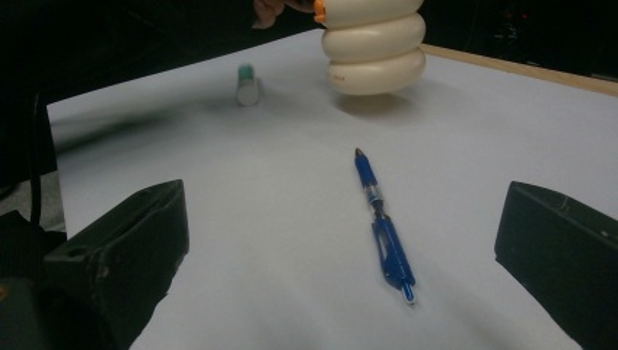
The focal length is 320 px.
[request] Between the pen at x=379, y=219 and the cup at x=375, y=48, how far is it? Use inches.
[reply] roughly 6.3 in
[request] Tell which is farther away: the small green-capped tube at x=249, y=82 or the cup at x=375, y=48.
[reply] the small green-capped tube
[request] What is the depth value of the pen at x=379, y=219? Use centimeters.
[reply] roughly 21.3 cm
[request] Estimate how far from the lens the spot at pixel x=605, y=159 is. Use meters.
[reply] roughly 0.253 m
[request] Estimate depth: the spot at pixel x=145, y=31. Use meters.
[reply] roughly 0.285 m
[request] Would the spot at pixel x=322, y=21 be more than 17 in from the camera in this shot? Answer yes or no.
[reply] no
